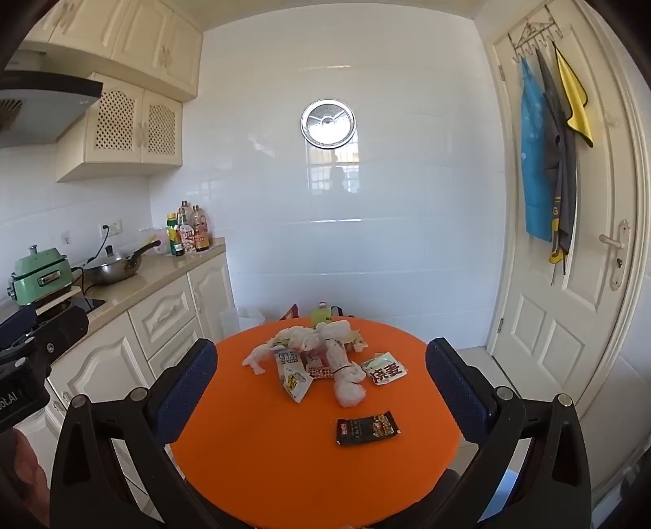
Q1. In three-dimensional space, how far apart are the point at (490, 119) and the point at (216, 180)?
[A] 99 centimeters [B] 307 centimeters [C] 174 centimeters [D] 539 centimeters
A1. [C]

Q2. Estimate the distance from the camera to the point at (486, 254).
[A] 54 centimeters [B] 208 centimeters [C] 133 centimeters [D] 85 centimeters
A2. [C]

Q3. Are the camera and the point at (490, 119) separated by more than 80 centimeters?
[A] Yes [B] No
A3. [A]

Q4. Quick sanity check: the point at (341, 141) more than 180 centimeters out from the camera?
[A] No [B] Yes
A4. [A]

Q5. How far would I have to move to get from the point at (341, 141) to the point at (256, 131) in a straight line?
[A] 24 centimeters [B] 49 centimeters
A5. [B]

